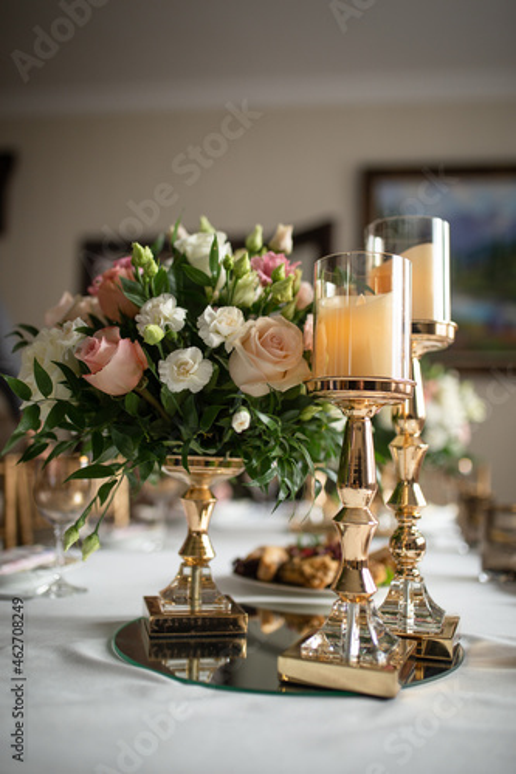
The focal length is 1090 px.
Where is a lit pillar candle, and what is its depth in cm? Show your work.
Pixel: (357, 338)
Edge pixels: (318, 307), (400, 373)
Apparent size = √((400 − 318)² + (373 − 307)²) = 105 px
Physical size ≈ 9.4 cm
Depth = focal length × physical size ÷ apparent size = 1090 × 9.4 ÷ 105 = 97.6 cm
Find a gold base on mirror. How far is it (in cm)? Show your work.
Pixel: (196, 553)
Edge pixels: (191, 635), (203, 457)
Apparent size = √((203 − 191)² + (635 − 457)²) = 178 px
Physical size ≈ 18.3 cm
Depth = focal length × physical size ÷ apparent size = 1090 × 18.3 ÷ 178 = 112.1 cm
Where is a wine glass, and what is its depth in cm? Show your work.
Pixel: (61, 510)
Edge pixels: (59, 596), (62, 455)
Apparent size = √((62 − 59)² + (596 − 455)²) = 141 px
Physical size ≈ 17.4 cm
Depth = focal length × physical size ÷ apparent size = 1090 × 17.4 ÷ 141 = 134.5 cm
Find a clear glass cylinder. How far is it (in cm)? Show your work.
Pixel: (361, 316)
Edge pixels: (361, 376), (363, 253)
Apparent size = √((363 − 361)² + (376 − 253)²) = 123 px
Physical size ≈ 11.1 cm
Depth = focal length × physical size ÷ apparent size = 1090 × 11.1 ÷ 123 = 98.4 cm
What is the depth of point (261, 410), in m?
1.083
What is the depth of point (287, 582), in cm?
133.4
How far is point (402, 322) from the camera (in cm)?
98.6
